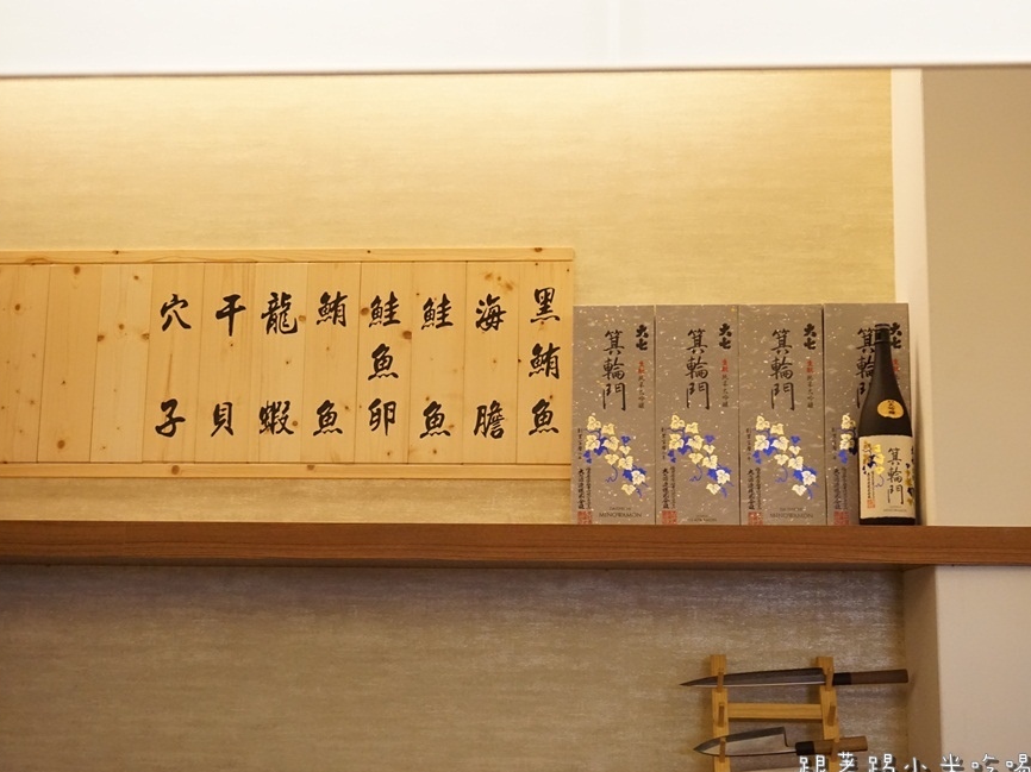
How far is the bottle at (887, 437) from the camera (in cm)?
263.0
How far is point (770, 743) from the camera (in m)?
2.639
